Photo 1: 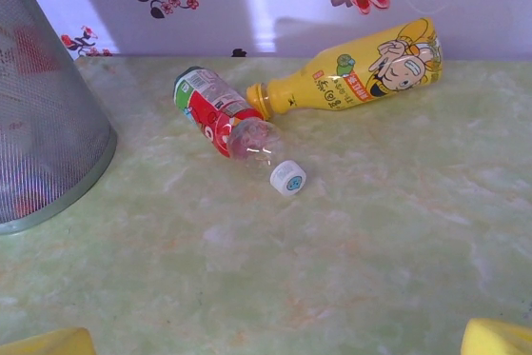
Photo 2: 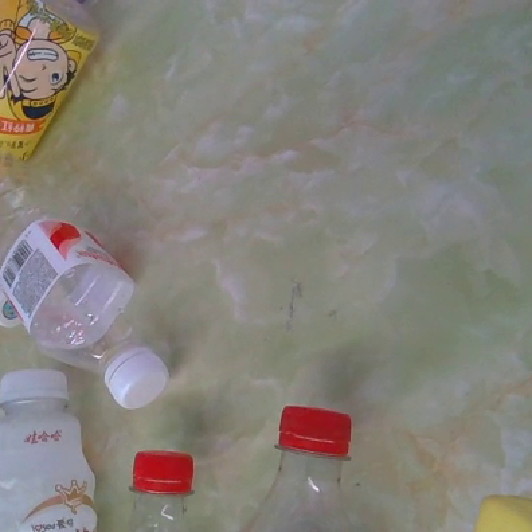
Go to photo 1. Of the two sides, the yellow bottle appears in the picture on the right.
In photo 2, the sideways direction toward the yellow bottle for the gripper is left.
